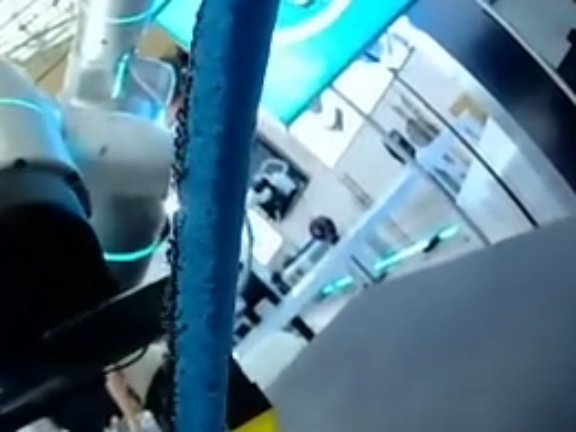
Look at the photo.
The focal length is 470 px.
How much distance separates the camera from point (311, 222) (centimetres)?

528.3

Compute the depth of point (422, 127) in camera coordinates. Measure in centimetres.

361.4

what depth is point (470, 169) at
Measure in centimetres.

207.1

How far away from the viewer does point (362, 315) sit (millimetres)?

766

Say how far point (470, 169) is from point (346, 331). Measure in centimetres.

157.3

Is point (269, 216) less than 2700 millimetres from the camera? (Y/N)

N.

